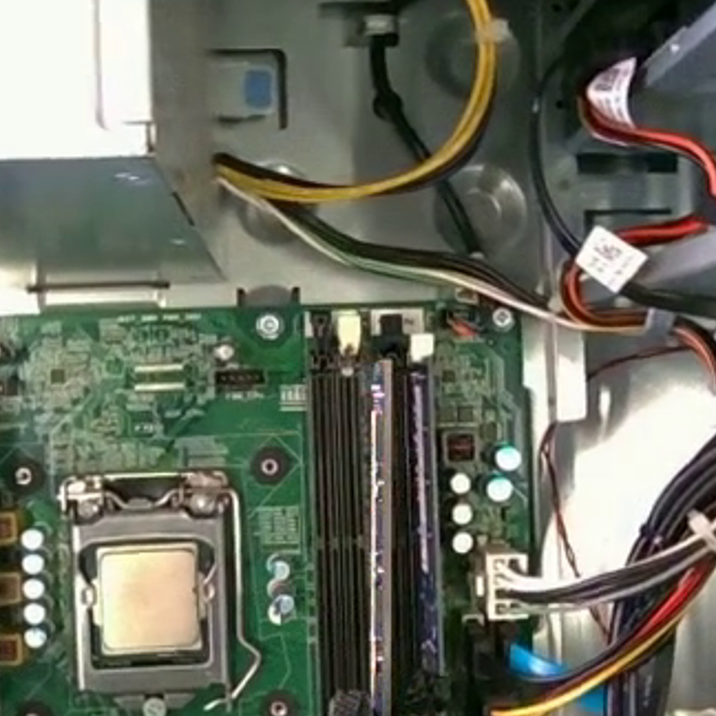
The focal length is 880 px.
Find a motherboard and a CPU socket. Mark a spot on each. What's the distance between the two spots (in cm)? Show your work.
Motherboard: pixel (40, 540), depth ≈ 26.0 cm
CPU socket: pixel (153, 535), depth ≈ 26.4 cm
Difference across the image ≈ 3.3 cm
Depth difference = 26.4 - 26.0 = 0.4 cm
Distance = √(difference across the image² + depth difference²) = √(3.3² + 0.4²) = 3.3 cm
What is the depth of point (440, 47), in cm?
28.6
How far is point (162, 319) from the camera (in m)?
0.271
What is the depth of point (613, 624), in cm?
23.5
